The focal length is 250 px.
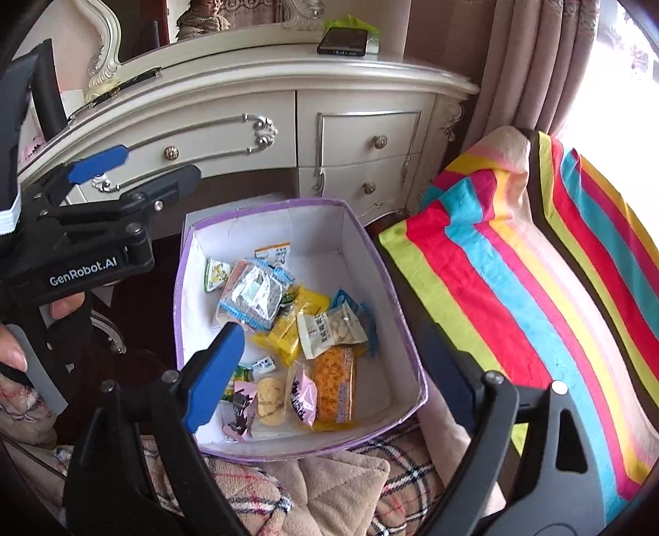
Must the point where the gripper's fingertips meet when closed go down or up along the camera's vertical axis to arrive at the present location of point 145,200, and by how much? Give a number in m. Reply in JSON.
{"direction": "up", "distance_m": 0.062}

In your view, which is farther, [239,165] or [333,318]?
[239,165]

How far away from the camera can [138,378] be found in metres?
0.669

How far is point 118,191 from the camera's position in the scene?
13.60 inches

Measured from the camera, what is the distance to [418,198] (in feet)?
1.984

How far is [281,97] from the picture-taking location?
0.337 m

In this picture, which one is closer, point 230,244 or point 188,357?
point 188,357

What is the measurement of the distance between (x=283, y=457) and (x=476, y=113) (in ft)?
2.008

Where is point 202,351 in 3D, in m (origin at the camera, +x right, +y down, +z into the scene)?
(-0.050, 0.036, 0.083)

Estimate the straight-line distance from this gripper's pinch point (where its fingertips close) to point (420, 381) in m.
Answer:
0.150

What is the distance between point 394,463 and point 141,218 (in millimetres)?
298

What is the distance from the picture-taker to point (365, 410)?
288 millimetres

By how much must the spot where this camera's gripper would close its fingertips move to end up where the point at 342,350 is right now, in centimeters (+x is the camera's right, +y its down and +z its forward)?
(1.2, 8.1, 17.5)

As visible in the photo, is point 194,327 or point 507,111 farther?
point 507,111

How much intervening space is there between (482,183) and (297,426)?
0.428 m

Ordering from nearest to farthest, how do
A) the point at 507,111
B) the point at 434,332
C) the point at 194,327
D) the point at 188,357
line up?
1. the point at 434,332
2. the point at 188,357
3. the point at 194,327
4. the point at 507,111

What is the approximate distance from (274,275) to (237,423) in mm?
212

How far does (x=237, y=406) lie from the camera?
0.849 ft

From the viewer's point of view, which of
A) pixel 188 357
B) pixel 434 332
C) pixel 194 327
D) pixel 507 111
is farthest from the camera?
pixel 507 111

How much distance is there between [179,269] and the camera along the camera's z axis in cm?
27.9

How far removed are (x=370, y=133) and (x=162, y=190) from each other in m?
0.399

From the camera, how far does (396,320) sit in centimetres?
26.9

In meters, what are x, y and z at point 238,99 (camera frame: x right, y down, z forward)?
(-0.146, -0.249, 0.323)

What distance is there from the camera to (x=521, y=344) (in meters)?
0.247

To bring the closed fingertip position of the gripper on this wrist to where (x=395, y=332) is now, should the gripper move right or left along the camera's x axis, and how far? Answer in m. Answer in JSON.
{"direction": "right", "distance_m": 0.071}

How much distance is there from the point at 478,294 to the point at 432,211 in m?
0.135

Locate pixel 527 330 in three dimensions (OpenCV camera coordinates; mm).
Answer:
(270, 101, 259)
